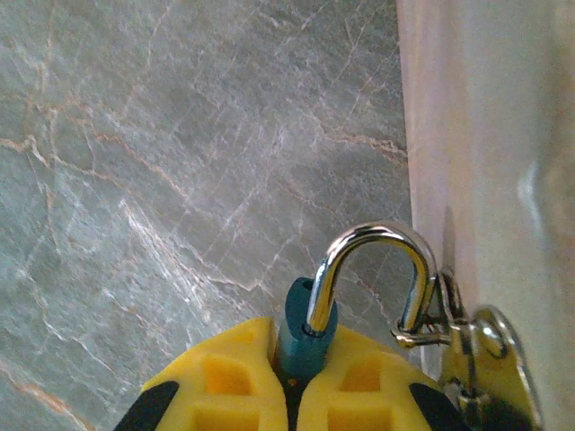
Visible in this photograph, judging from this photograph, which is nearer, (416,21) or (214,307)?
(416,21)

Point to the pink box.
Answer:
(485, 135)

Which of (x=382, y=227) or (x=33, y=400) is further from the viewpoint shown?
(x=33, y=400)

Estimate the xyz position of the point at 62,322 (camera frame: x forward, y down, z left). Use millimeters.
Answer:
(143, 45, 94)

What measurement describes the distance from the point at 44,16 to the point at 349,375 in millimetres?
162

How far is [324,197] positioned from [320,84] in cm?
3.8

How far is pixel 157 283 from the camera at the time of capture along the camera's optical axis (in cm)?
13.4

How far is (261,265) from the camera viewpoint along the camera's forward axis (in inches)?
5.01

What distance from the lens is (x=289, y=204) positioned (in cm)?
12.4

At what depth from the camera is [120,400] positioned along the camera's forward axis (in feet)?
0.466

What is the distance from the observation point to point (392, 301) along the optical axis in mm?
121

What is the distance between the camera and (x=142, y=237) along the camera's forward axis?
13.4 cm

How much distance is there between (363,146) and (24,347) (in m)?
0.161

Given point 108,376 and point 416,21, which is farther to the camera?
point 108,376

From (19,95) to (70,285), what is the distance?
78 mm

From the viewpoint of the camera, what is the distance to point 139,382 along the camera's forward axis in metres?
0.140

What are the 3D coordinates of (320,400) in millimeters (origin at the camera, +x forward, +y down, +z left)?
(59, 32, -5)

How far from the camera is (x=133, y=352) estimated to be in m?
0.139

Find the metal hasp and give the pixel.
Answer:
(490,355)
